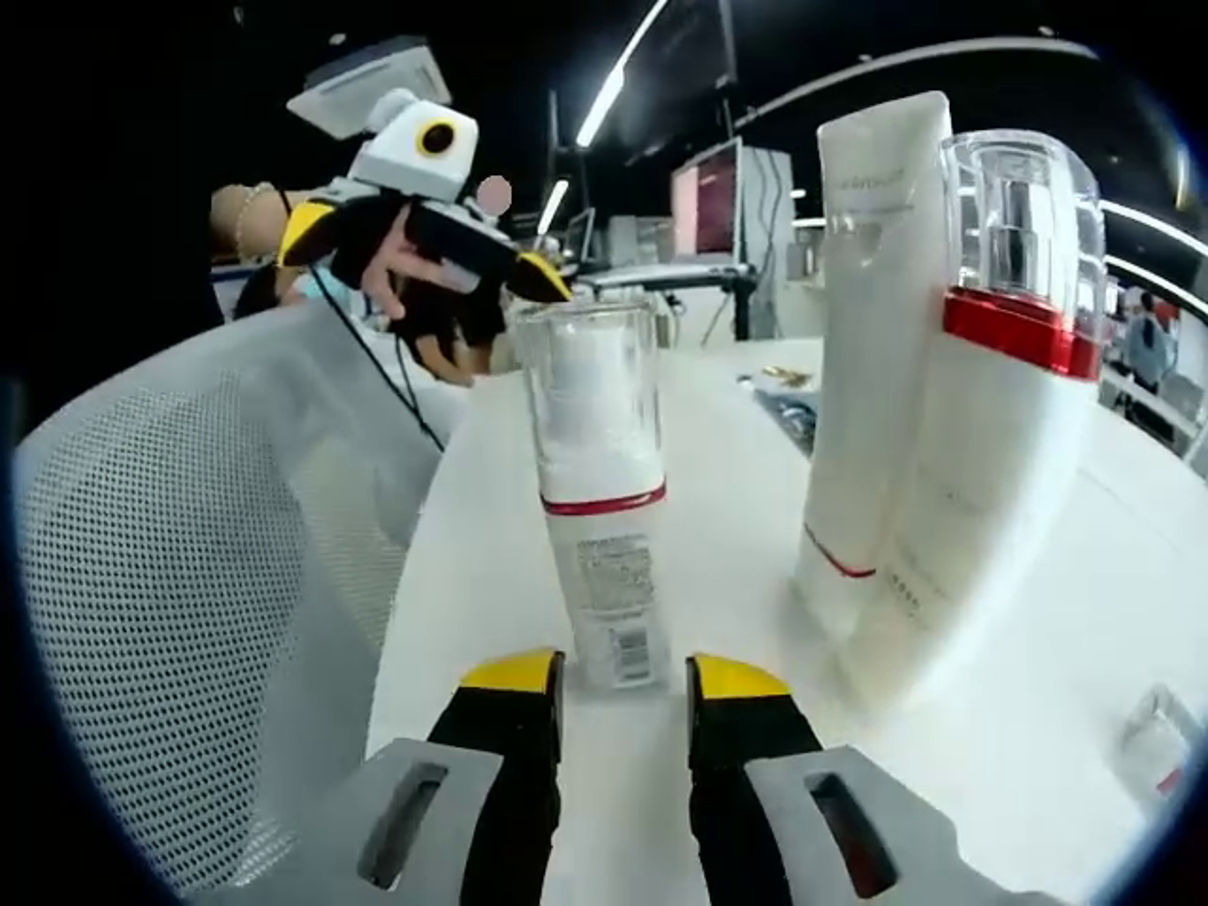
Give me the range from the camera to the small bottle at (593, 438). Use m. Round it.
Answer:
0.09 metres.
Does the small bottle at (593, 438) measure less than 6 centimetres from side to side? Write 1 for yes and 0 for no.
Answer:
1
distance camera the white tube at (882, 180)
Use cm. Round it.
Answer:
7 centimetres.
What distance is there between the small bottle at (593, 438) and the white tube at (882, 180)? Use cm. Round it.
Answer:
11 centimetres.
